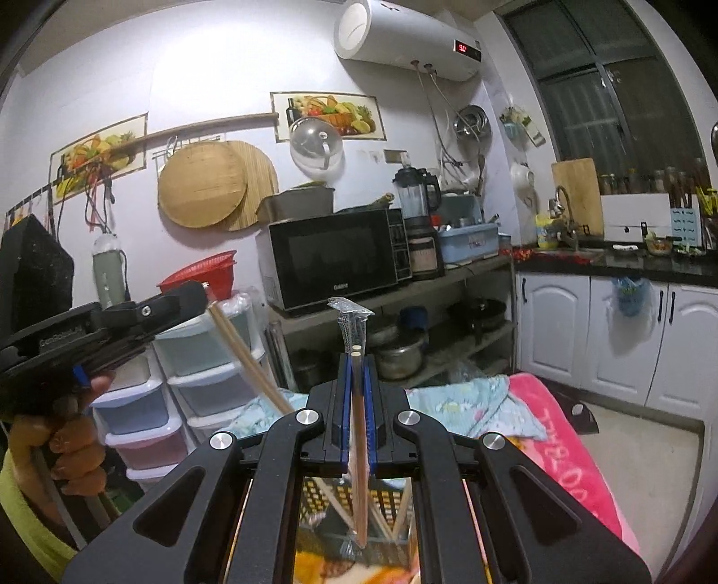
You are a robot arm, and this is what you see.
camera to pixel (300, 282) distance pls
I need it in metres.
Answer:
0.794 m
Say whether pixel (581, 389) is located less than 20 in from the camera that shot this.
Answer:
no
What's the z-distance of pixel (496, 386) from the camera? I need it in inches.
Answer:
22.7 in
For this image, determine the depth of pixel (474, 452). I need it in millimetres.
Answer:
66 mm
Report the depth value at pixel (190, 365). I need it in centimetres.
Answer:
70.0 cm
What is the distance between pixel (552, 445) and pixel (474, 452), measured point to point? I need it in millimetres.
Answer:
495 mm
